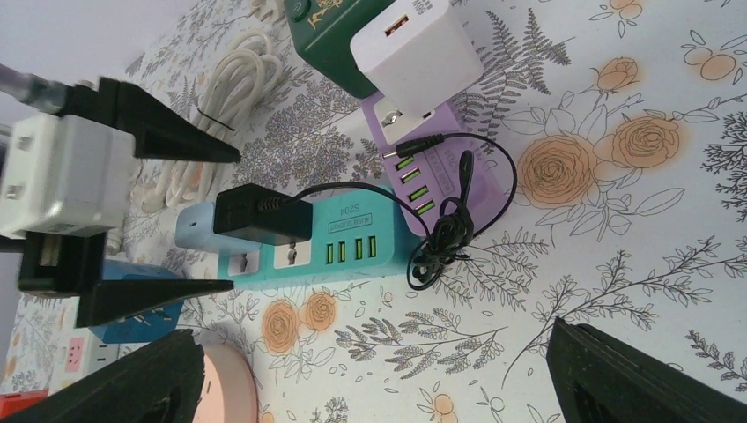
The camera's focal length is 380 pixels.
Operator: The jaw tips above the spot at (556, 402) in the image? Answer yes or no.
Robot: Yes
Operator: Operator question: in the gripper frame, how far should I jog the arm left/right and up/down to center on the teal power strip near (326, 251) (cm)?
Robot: Left: 3.5 cm, down: 4.9 cm
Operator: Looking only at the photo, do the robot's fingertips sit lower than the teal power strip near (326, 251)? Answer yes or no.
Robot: Yes
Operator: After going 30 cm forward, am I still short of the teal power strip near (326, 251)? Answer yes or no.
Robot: No
